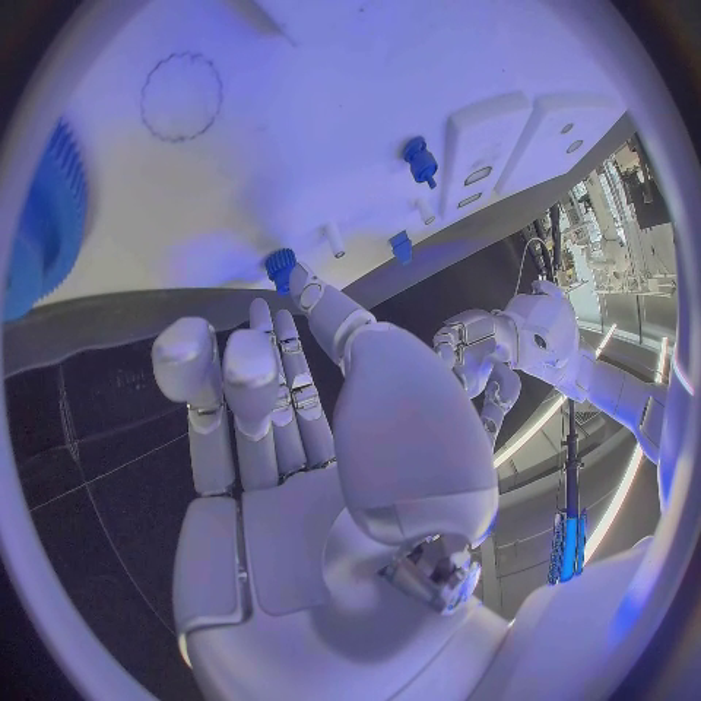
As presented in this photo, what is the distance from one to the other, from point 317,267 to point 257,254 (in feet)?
0.241

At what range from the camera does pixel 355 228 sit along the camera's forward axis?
14.0 centimetres

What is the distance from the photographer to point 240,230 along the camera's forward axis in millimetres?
85

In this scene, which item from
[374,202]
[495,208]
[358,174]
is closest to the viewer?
[358,174]

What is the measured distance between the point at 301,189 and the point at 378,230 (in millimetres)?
95

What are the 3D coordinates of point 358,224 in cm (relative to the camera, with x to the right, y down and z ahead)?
(1.1, -7.6, 13.6)

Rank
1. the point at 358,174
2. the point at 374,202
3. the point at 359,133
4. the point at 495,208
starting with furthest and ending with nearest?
the point at 495,208 > the point at 374,202 > the point at 358,174 > the point at 359,133

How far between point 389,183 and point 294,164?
0.208 ft

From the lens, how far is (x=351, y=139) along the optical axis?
0.064 metres

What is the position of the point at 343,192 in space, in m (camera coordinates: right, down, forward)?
(0.000, -0.070, 0.096)

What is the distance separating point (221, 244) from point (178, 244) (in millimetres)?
23

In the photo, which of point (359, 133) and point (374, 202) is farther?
point (374, 202)

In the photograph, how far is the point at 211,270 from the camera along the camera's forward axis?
10.0cm

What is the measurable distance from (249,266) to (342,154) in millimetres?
84

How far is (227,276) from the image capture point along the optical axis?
11.6cm

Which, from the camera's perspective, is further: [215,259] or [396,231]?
[396,231]

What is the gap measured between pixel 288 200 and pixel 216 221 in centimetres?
3.5

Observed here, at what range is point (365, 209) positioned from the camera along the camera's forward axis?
121mm

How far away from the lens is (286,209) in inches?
3.52

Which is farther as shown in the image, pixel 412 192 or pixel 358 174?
pixel 412 192

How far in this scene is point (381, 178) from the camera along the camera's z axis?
0.314 feet

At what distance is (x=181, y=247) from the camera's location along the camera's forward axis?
0.229 feet

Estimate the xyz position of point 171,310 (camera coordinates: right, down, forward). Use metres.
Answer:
(-0.129, -0.024, 0.113)
